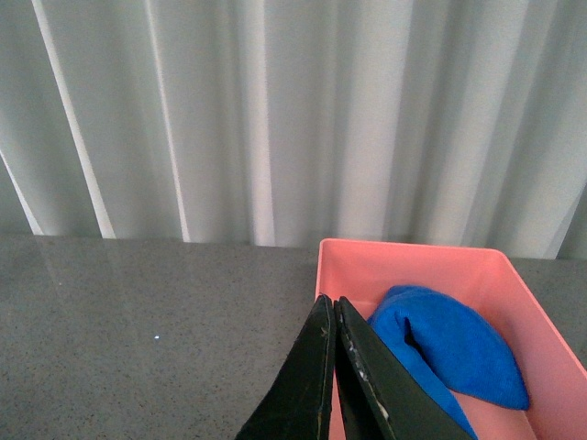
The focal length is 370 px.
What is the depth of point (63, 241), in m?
0.704
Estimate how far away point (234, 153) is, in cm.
63.3
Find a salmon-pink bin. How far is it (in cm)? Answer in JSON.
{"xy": [413, 259], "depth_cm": 50.9}
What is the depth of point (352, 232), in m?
0.675
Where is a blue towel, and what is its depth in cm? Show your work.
Location: (449, 344)
Endpoints: (397, 286), (497, 404)
Apparent size = sqrt((497 - 397)^2 + (404 - 286)^2) = 155 px
True size: about 18.0 cm
Distance from the camera = focal length * true size / apparent size = 370 * 18.0 / 155 = 43.0 cm
